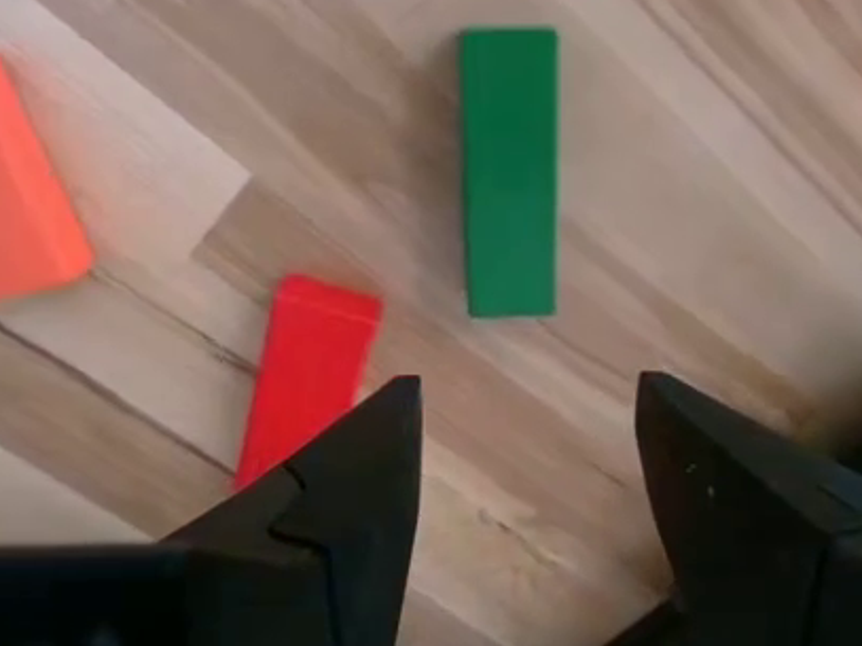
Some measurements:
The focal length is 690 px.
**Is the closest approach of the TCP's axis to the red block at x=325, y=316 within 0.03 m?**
nope

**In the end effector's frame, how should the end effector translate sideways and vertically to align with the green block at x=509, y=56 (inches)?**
0.1 to the left, then 1.9 up

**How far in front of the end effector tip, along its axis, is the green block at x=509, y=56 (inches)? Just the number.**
3.1

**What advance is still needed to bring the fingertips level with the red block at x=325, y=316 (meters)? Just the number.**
0.079

